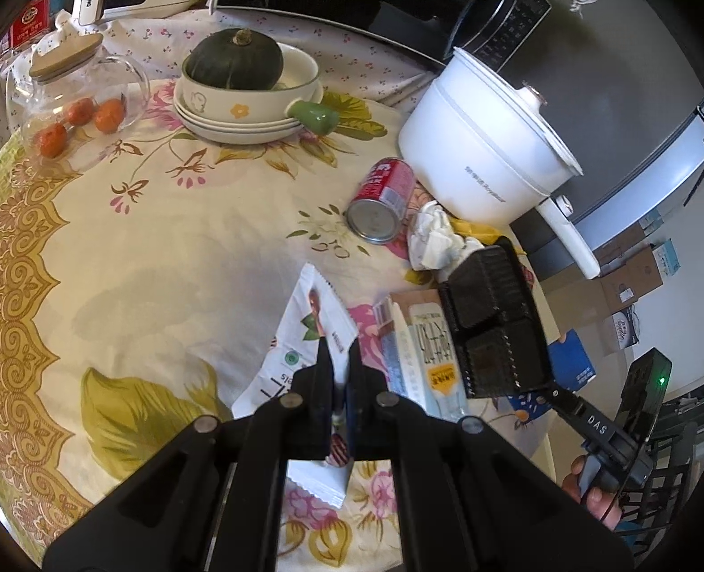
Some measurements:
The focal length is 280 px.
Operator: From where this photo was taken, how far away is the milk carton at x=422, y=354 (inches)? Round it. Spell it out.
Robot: seven inches
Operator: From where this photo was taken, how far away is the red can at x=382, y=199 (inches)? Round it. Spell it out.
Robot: nine inches
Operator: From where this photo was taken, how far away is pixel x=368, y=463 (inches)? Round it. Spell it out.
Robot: seven inches
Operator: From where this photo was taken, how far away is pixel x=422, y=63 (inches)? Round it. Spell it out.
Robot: thirteen inches
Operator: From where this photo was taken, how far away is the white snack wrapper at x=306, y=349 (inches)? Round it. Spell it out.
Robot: five inches
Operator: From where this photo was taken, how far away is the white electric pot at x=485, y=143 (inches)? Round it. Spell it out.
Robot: nine inches
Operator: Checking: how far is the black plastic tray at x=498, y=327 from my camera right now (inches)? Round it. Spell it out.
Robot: six inches
